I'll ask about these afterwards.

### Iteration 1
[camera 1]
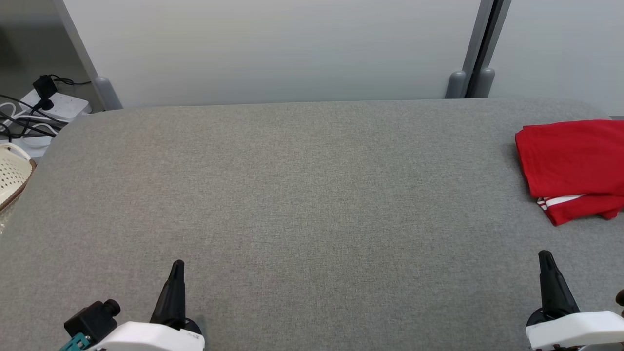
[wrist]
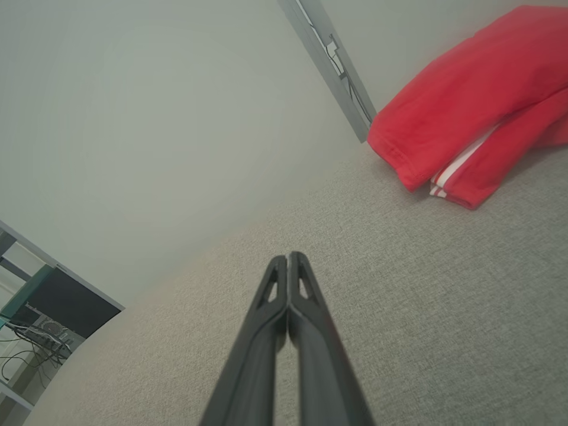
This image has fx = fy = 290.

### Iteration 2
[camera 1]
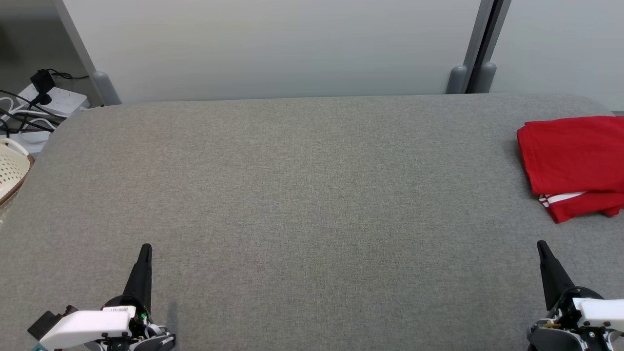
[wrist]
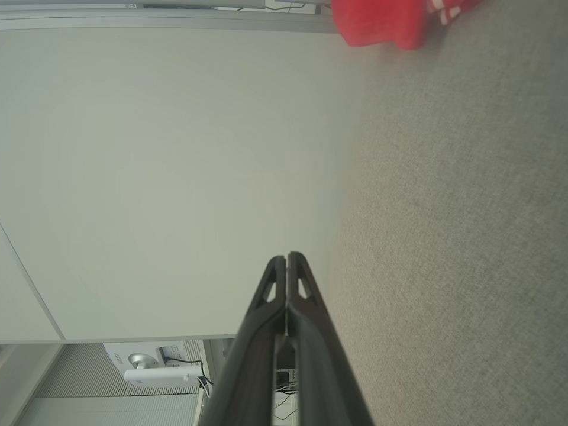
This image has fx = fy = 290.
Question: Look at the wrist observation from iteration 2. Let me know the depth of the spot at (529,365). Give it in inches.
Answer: Somewhere near 5.4 inches.

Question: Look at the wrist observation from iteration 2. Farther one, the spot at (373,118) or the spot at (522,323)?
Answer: Farther: the spot at (373,118)

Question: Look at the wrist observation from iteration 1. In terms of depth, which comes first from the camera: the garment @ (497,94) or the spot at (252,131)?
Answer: I'd say the garment @ (497,94).

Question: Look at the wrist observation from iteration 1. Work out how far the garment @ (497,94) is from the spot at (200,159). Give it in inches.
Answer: roughly 26.9 inches

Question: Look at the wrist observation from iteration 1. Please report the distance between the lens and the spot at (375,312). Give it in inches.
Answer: Looks like 8.5 inches.

